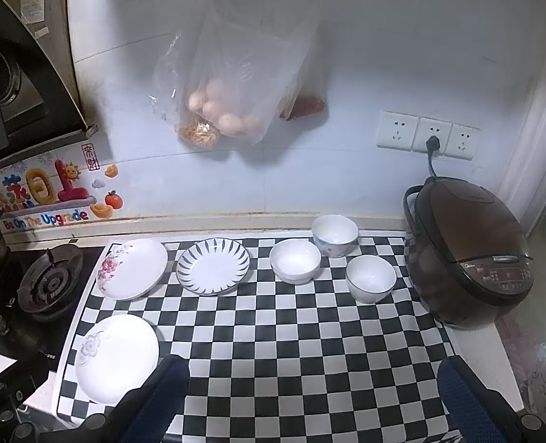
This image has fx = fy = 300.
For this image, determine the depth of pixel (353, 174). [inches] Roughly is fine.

approx. 28 inches

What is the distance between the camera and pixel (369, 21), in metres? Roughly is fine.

approx. 0.49 metres

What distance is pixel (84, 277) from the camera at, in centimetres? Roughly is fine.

approx. 69 centimetres

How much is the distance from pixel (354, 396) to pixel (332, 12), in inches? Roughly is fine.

approx. 29 inches

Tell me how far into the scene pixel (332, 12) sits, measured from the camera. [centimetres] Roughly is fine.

approx. 48 centimetres

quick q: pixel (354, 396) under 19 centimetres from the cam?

no

